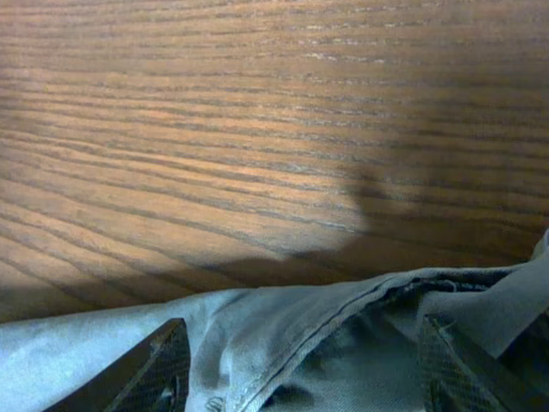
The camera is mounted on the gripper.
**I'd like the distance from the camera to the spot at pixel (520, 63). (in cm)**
Around 13.8 centimeters.

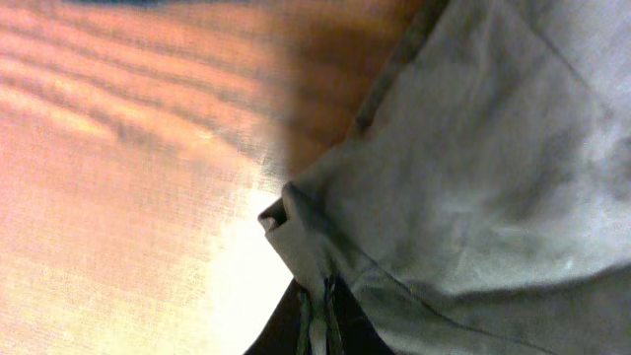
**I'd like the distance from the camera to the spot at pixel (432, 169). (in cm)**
Around 11.8 centimeters.

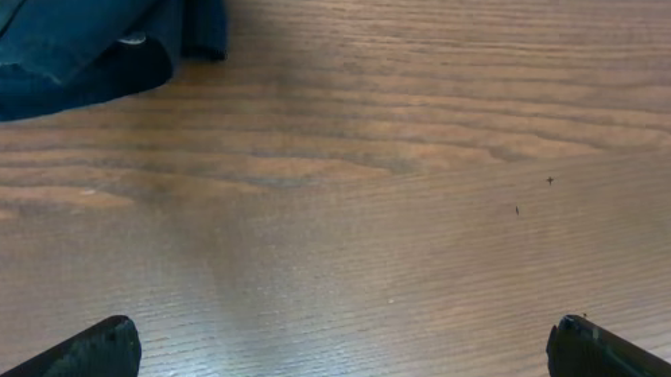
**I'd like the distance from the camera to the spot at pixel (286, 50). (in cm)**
Around 29.1 centimeters.

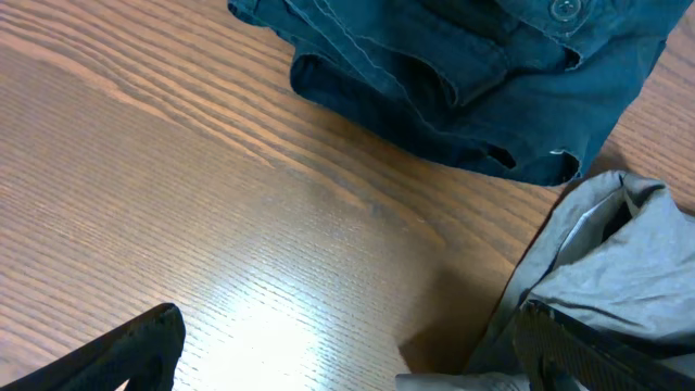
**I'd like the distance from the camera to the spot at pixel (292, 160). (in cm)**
Around 25.4 centimeters.

